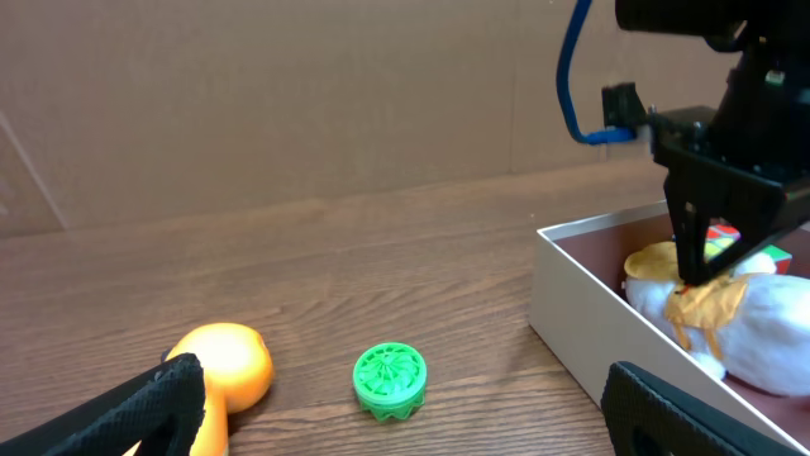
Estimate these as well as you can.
Suppose a sheet of paper hides the photo's right half. Would most of the box at x=589, y=324 be hidden? yes
Which is horizontally closer to the right edge of the image, the green round cap at x=389, y=367 or the orange toy at x=225, y=343? the green round cap
Which of the gripper's sides, left or right, faces the orange toy at x=225, y=343 from the wrist camera's view? left
